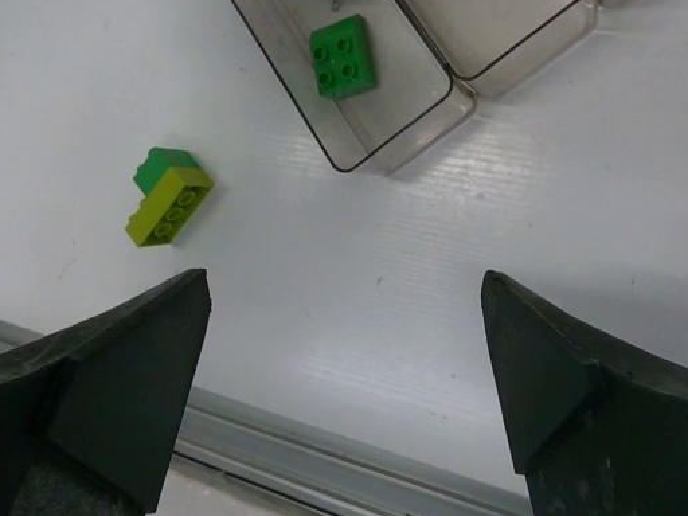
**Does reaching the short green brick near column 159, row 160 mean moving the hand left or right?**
left

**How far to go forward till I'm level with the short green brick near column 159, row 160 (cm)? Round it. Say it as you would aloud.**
eighteen centimetres

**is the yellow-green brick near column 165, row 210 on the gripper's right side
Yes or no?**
no

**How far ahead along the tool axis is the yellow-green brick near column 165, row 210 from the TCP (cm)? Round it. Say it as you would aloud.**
sixteen centimetres

